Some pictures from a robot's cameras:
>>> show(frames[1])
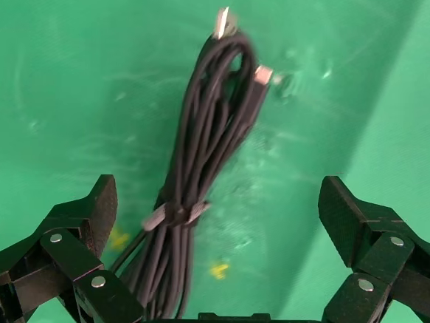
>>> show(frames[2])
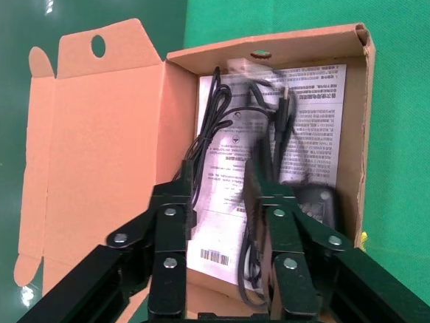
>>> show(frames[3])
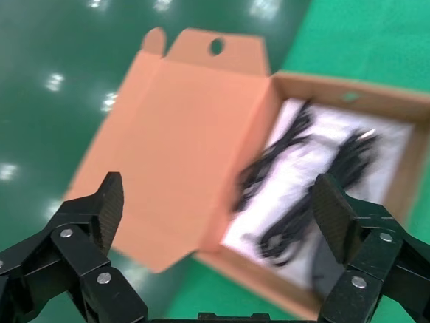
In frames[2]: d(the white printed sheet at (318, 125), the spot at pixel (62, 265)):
0.336 m.
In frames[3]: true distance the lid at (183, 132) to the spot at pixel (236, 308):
0.221 m.
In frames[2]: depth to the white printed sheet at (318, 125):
0.254 m.
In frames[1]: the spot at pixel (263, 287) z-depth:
0.201 m.
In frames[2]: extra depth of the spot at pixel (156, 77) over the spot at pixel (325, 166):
0.047 m.
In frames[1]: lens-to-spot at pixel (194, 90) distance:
0.147 m.
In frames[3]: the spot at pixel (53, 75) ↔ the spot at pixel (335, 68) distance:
0.547 m.
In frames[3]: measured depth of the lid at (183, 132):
0.418 m.
